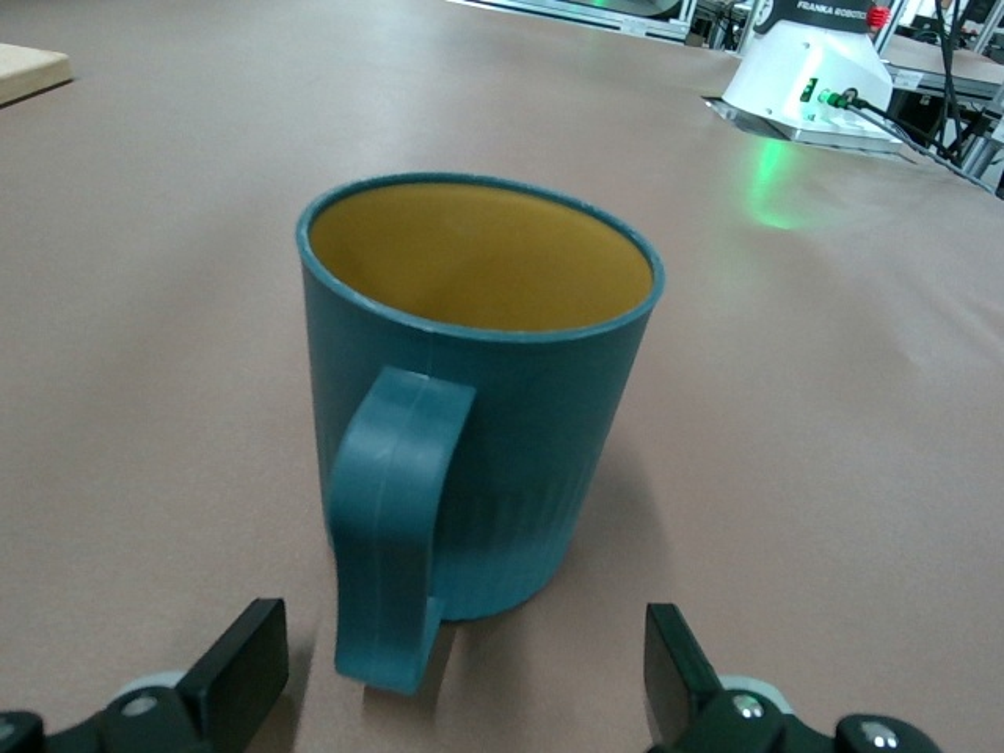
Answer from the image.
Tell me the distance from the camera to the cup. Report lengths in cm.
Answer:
18.1
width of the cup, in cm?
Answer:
6.9
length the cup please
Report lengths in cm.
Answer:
11.6
